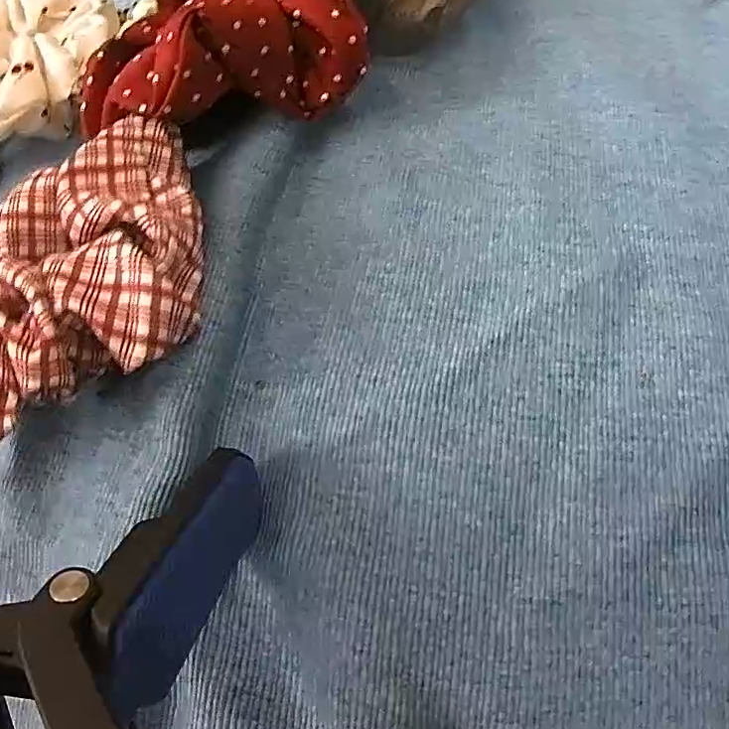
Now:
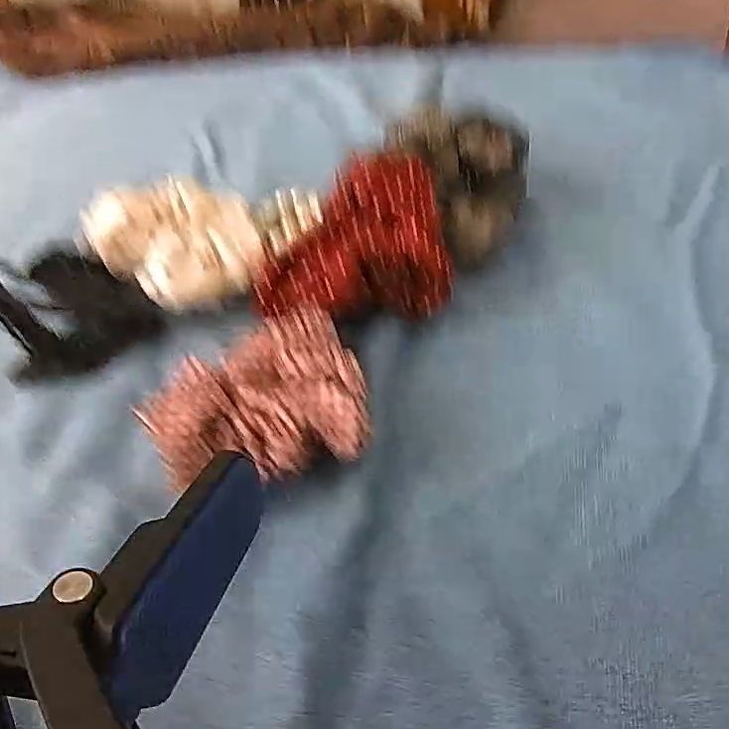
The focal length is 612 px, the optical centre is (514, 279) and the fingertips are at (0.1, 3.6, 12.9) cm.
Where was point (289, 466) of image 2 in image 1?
[53, 384]
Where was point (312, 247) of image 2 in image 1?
[150, 27]
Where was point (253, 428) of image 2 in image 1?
[0, 321]
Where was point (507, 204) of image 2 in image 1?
out of view
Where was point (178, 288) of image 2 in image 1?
out of view
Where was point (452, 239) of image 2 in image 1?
out of view
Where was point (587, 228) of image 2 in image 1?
out of view
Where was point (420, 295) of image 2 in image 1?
[310, 77]
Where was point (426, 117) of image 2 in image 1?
out of view
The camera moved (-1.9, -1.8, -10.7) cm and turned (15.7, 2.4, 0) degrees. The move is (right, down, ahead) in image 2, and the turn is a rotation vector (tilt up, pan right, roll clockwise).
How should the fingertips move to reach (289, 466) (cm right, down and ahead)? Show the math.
In image 1: (53, 384)
Lens distortion: too large to triangulate
Depth ≈ 18.8 cm
Right of the camera ≈ -7.5 cm
Down from the camera ≈ 6.2 cm
Offset = (right, down, depth) - fingertips = (-7.5, 6.2, 18.8) - (0.1, 3.6, 12.9) = (-7.6, 2.6, 5.9) cm
Would the fingertips close on that exact spot? no
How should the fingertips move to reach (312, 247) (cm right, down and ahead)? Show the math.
In image 1: (150, 27)
Lens distortion: too large to triangulate
Depth ≈ 25.3 cm
Right of the camera ≈ -8.7 cm
Down from the camera ≈ -1.4 cm
Offset = (right, down, depth) - fingertips = (-8.7, -1.4, 25.3) - (0.1, 3.6, 12.9) = (-8.8, -5.0, 12.4) cm
Would the fingertips close on that exact spot? no
